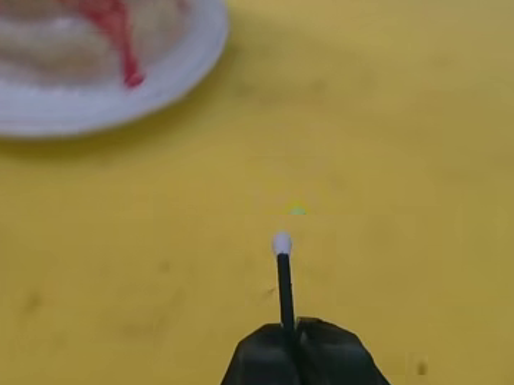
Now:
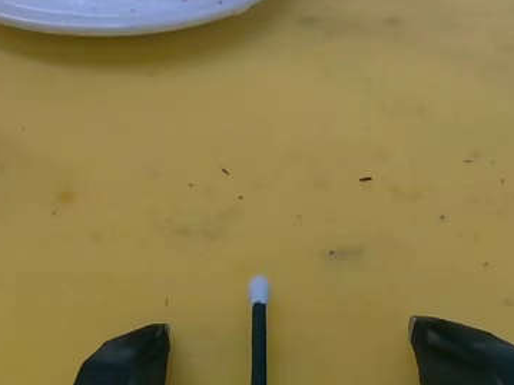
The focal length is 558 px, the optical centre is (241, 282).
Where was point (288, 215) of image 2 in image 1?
[218, 305]
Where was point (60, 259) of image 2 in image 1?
[32, 363]
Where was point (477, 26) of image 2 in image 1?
[398, 83]
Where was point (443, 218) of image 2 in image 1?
[349, 297]
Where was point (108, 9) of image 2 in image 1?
[58, 111]
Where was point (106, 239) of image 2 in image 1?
[68, 341]
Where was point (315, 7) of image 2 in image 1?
[250, 75]
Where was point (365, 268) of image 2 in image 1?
hidden
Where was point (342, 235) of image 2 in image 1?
[263, 322]
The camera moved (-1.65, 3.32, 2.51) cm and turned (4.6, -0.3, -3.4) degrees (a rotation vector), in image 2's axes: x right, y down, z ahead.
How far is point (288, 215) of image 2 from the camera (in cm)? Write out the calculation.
Match in image 1: (218, 305)
Lens distortion: small
With the camera's turn undone = (218, 305) rotated by (-4.6, 0.3, 3.4) degrees = (218, 349)
Disparity in y = 349 - 215 = 134 px
Pixels from centre = 349 - 282 = 67 px
Depth = (focal length * move down - pixels from centre * move ahead) / disparity = (558 * 3.32 - 67 * 2.51) / 134 = (1852.56 - 168.17) / 134 = 1684.39 / 134 = 12.6 cm
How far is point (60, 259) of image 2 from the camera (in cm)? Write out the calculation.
Match in image 1: (32, 363)
Lens distortion: small
With the camera's turn undone = (32, 363) rotated by (-4.6, 0.3, 3.4) degrees = (27, 396)
Disparity in y = 396 - 259 = 137 px
Pixels from centre = 396 - 282 = 114 px
Depth = (focal length * move down - pixels from centre * move ahead) / disparity = (558 * 3.32 - 114 * 2.51) / 137 = (1852.56 - 286.14) / 137 = 1566.42 / 137 = 11.4 cm
